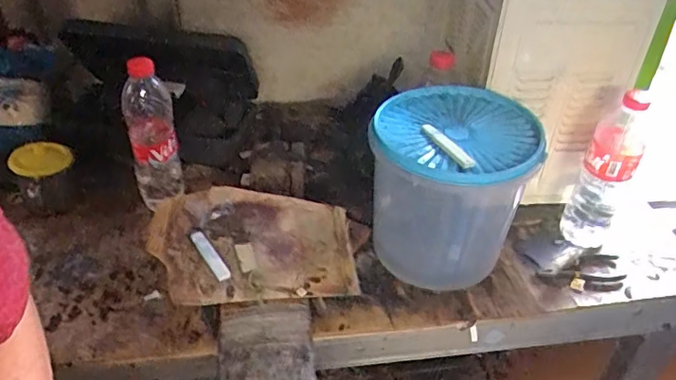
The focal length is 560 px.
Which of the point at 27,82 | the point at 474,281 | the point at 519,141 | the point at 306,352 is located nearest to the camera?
the point at 306,352

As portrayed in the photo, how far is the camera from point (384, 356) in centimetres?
70.2

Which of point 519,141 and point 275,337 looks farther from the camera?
point 519,141

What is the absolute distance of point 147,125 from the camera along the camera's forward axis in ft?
2.37

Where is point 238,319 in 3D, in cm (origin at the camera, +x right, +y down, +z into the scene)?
(-10.6, 13.8, 59.1)

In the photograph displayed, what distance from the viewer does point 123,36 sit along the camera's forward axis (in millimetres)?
871

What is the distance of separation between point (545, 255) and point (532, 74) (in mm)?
247

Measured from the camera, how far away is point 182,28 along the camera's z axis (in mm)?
852

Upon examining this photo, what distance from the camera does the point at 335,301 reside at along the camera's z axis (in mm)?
661

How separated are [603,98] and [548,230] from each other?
199mm

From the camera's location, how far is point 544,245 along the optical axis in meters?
0.79

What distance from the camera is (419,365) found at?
4.876 feet

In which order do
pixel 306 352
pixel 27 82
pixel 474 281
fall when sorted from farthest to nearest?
1. pixel 27 82
2. pixel 474 281
3. pixel 306 352

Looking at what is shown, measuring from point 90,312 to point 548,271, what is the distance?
0.57m

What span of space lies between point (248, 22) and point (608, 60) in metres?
0.59

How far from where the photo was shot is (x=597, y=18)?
0.64 m

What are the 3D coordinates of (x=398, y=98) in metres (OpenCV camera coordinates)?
(0.074, -0.113, 0.688)

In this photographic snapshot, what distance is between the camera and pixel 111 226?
2.531ft

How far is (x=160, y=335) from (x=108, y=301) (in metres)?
0.09

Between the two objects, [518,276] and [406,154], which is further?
[518,276]

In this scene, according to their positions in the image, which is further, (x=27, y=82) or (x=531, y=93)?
(x=27, y=82)

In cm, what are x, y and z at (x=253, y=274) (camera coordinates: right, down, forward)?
(-9.5, 9.5, 62.4)

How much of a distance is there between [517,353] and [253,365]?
121.4 centimetres
